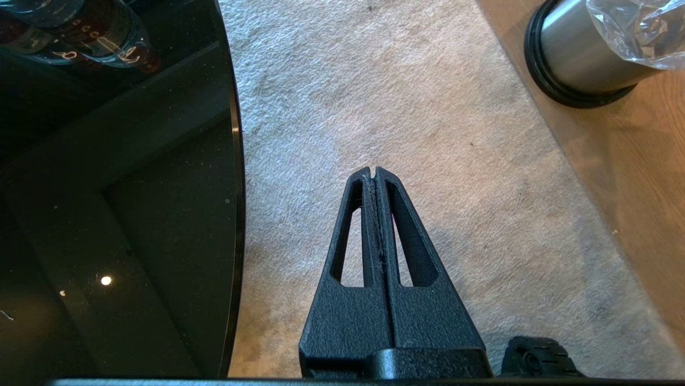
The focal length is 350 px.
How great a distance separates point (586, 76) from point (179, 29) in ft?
2.188

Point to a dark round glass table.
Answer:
(118,204)

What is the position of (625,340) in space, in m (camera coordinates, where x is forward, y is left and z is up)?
(0.660, -0.541, -0.261)

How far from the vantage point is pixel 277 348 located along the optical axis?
2.126ft

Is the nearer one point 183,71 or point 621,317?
point 183,71

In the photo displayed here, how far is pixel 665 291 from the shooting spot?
0.665m

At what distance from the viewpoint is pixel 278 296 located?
649 mm

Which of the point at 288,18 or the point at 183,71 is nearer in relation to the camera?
the point at 183,71

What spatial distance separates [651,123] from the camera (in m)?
0.670

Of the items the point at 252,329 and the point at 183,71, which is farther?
the point at 252,329

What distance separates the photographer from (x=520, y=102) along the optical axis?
0.664 meters

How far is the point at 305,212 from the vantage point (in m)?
0.652

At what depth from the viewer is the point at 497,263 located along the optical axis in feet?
2.157

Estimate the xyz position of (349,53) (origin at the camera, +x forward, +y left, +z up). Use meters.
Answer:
(0.660, -0.014, 0.280)

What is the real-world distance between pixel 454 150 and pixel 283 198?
33.3 cm

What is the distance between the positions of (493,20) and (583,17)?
16.5 cm

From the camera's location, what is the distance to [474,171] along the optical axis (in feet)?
2.165

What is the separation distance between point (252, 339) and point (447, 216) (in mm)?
429
